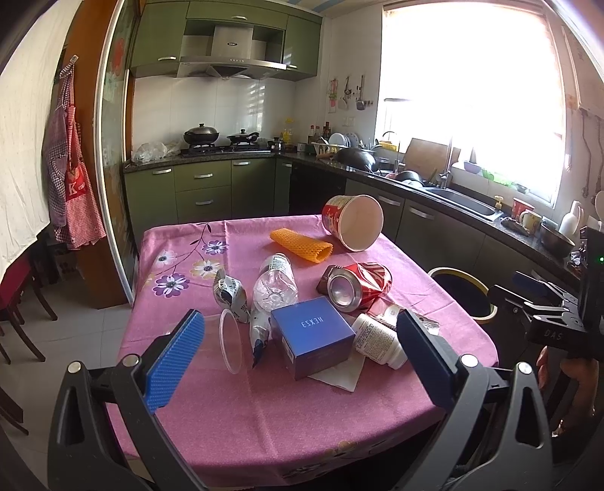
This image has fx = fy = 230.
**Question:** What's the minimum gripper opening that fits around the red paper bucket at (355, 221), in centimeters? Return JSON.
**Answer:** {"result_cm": 14.8}

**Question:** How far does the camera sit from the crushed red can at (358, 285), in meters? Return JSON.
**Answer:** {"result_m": 0.312}

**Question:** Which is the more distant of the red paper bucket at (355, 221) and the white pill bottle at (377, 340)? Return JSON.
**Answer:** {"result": "red paper bucket"}

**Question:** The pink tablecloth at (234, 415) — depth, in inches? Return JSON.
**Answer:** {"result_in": 7.7}

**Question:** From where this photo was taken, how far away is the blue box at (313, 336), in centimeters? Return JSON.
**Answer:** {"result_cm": 24.5}

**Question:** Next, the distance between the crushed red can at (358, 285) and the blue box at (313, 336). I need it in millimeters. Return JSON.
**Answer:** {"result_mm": 105}

